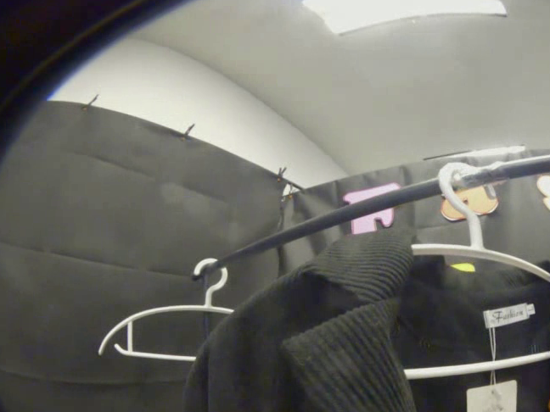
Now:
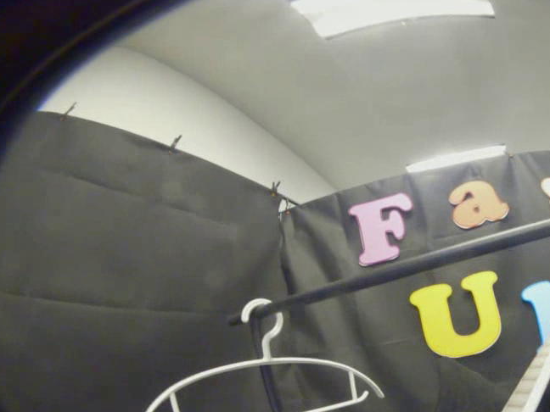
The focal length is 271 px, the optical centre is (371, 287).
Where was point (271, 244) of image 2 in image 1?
[269, 224]
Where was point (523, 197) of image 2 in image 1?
[515, 194]
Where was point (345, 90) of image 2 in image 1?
[363, 83]
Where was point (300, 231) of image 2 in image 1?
[298, 214]
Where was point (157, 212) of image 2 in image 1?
[166, 191]
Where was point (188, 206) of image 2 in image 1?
[195, 187]
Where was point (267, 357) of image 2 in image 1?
[208, 305]
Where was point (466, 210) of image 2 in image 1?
[455, 203]
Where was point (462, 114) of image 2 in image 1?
[480, 110]
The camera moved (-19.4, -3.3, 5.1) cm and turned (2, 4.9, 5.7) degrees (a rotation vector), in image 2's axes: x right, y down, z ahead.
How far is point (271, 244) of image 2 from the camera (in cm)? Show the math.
Match in image 1: (269, 224)
Lens distortion: too large to triangulate
Estimated depth ≈ 123.0 cm
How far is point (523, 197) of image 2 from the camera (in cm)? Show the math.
Match in image 1: (515, 194)
Lens distortion: too large to triangulate
Estimated depth ≈ 106.4 cm
